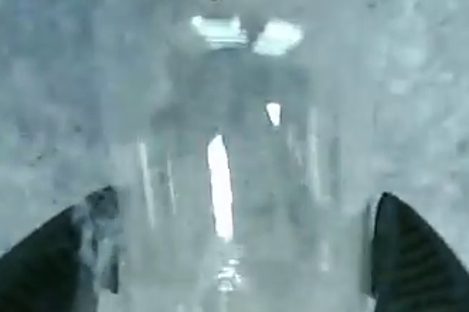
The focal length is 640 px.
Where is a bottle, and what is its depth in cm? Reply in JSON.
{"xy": [231, 26], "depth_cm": 10.8}
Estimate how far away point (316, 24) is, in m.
0.109
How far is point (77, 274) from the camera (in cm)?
10.0
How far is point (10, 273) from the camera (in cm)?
9.9
